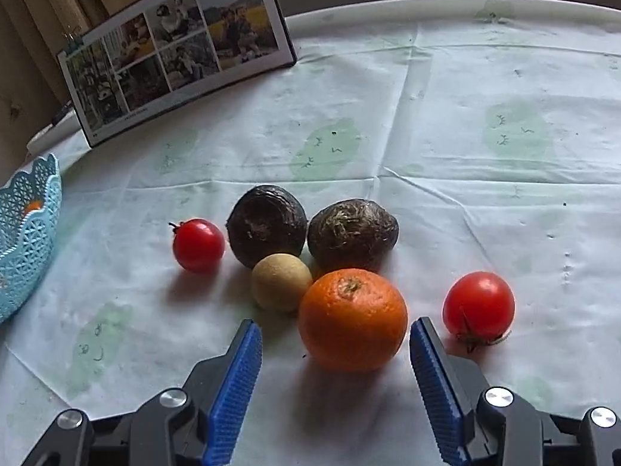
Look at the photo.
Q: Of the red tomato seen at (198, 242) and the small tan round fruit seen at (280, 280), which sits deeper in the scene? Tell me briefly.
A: The farther one is the red tomato.
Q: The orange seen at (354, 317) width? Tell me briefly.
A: 3.8 centimetres, roughly.
